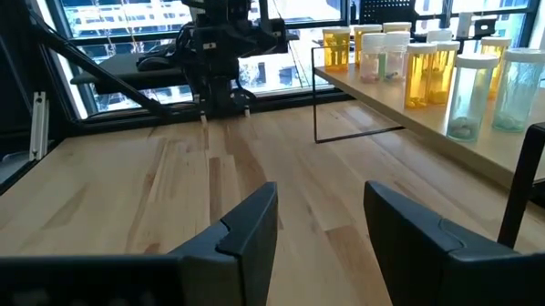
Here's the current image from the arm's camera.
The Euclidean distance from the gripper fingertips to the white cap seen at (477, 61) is 6 in.
